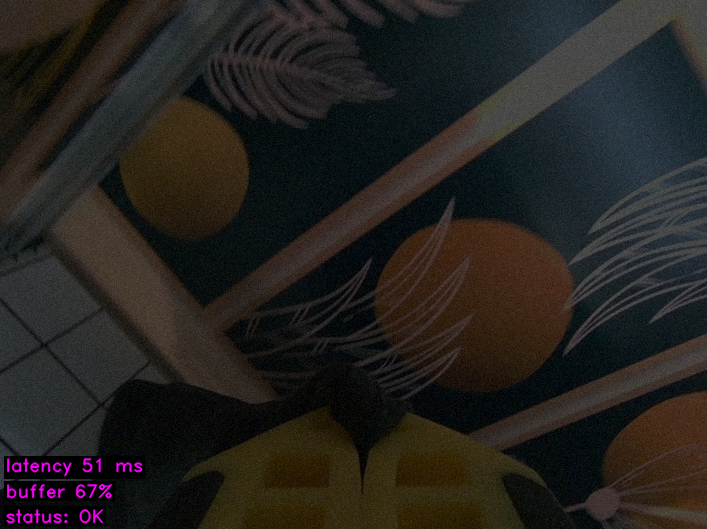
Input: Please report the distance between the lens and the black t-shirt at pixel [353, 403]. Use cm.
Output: In camera coordinates, the black t-shirt at pixel [353, 403] has a depth of 7.8 centimetres.
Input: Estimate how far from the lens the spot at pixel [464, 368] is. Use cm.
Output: The spot at pixel [464, 368] lies at roughly 55.5 centimetres from the camera.
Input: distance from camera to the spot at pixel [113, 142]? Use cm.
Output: The distance between the lens and the spot at pixel [113, 142] is 52.2 centimetres.
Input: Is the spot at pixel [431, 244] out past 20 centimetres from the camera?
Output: Yes
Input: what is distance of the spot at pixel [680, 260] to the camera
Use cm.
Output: Along the camera's viewing axis, the spot at pixel [680, 260] is 45.3 centimetres out.
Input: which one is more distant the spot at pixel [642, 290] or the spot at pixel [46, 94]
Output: Comparing the spot at pixel [46, 94] and the spot at pixel [642, 290], the more distant object is the spot at pixel [642, 290].
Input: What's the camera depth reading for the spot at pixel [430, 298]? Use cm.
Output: The distance from the camera to the spot at pixel [430, 298] is 53.1 centimetres.
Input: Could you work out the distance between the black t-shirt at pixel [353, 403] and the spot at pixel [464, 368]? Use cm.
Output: The Euclidean distance from the black t-shirt at pixel [353, 403] to the spot at pixel [464, 368] measures 50.9 centimetres.
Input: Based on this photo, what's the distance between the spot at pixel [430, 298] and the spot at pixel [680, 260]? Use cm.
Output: Straight-line distance, the spot at pixel [430, 298] to the spot at pixel [680, 260]: 26.6 centimetres.
